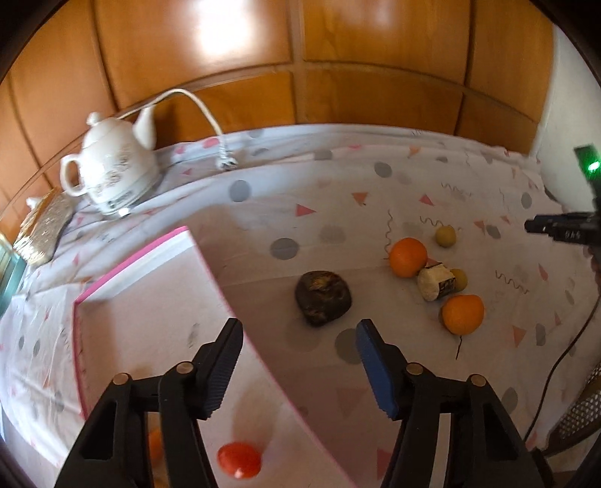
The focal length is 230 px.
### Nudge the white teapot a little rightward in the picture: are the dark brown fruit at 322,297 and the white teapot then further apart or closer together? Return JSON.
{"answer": "closer together"}

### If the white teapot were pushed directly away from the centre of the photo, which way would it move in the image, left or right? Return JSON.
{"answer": "left"}

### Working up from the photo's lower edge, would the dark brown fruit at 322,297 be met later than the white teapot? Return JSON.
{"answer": "no"}

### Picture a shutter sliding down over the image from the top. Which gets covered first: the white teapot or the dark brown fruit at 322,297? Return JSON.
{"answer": "the white teapot"}

